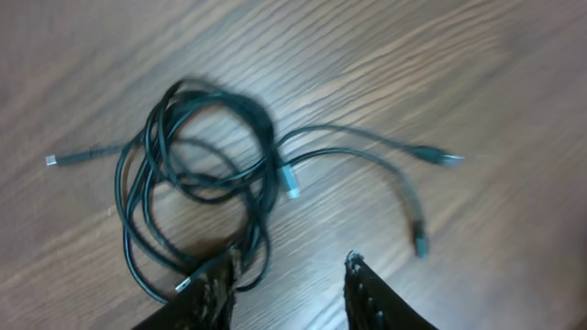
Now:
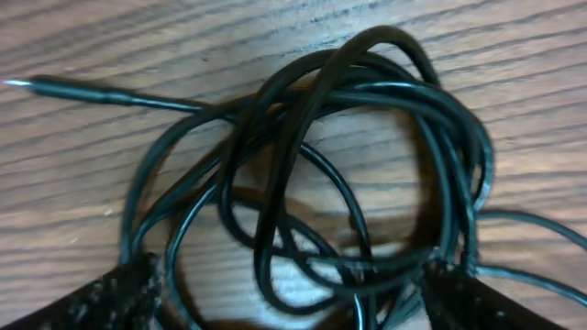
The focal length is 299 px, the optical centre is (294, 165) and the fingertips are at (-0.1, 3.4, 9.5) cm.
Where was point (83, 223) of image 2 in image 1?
[98, 225]
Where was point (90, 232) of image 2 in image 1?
[104, 228]
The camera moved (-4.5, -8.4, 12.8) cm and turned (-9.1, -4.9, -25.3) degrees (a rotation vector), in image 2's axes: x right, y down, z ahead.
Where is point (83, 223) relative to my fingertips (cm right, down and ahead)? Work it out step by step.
Same point in image 1: (98, 225)
Lens distortion: small
With the camera's turn undone = (98, 225) rotated by (9.1, 4.9, 25.3) degrees = (135, 97)
Disparity in y = 97 - 223 = -126 px
Pixels from centre = 97 - 165 = -68 px
Depth = (focal length * move down - pixels from centre * move ahead) / disparity = (299 * (-8.4) - (-68) * 12.8) / (-126) = (-2511.6 - (-870.4)) / (-126) = -1641.2 / (-126) = 13.0 cm
Right of the camera = (x - centre x) * depth / focal length = (83 - 294) * 13.0 / 299 = -9.2 cm
Down from the camera = (y - centre y) * depth / focal length = (223 - 165) * 13.0 / 299 = 2.5 cm
Offset = (right, down, depth) - fingertips = (-9.2, 2.5, 13.0) - (-0.1, 3.4, 9.5) = (-9.1, -0.9, 3.5) cm
Would the fingertips close on that exact spot? no
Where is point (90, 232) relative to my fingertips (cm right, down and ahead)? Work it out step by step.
Same point in image 1: (104, 228)
Lens distortion: small
With the camera's turn undone = (104, 228) rotated by (9.1, 4.9, 25.3) degrees = (139, 102)
Disparity in y = 102 - 232 = -130 px
Pixels from centre = 102 - 165 = -63 px
Depth = (focal length * move down - pixels from centre * move ahead) / disparity = (299 * (-8.4) - (-63) * 12.8) / (-130) = (-2511.6 - (-806.4)) / (-130) = -1705.2 / (-130) = 13.1 cm
Right of the camera ~ -9.1 cm
Down from the camera ~ 3.0 cm
Offset = (right, down, depth) - fingertips = (-9.1, 3.0, 13.1) - (-0.1, 3.4, 9.5) = (-9.0, -0.4, 3.6) cm
Would the fingertips close on that exact spot? no
